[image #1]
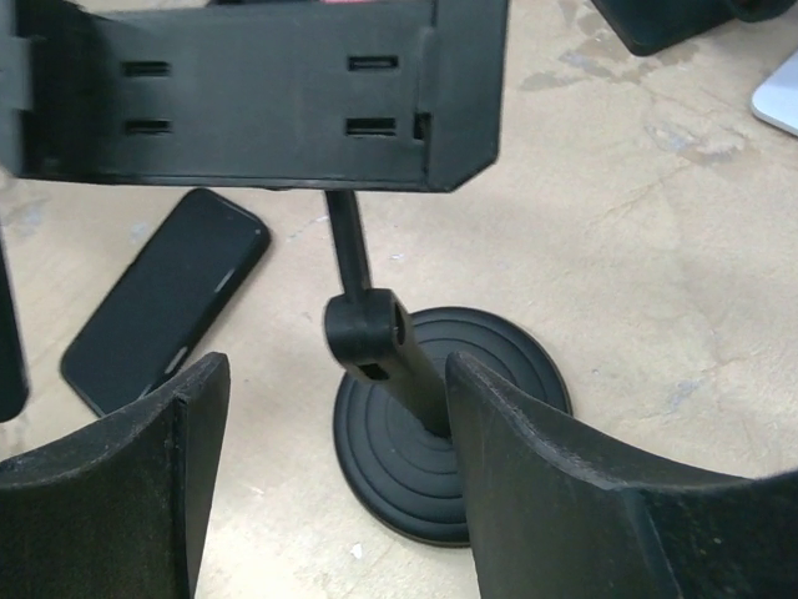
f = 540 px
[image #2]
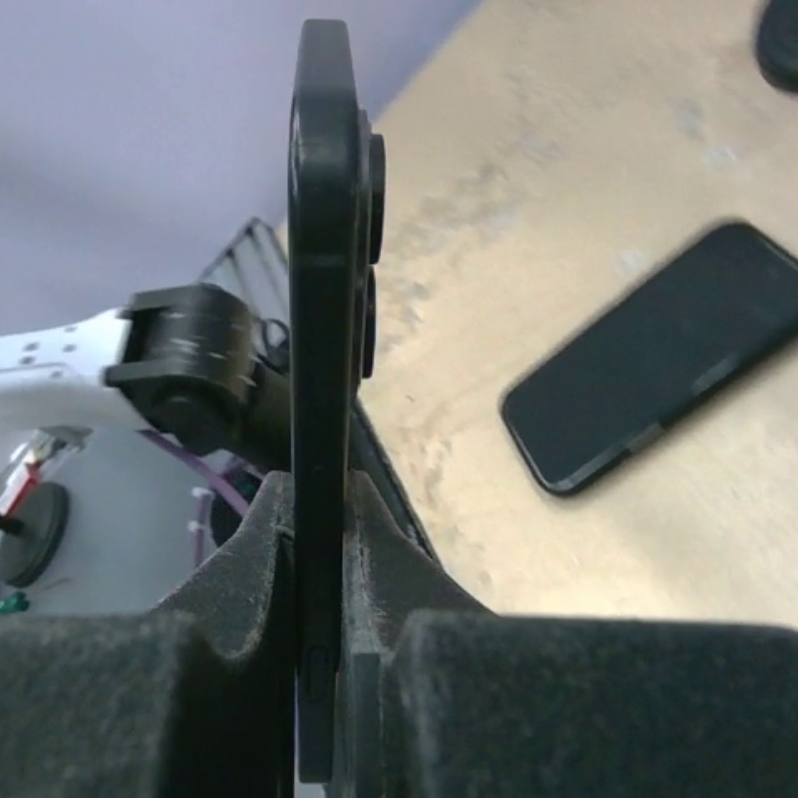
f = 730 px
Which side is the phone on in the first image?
left
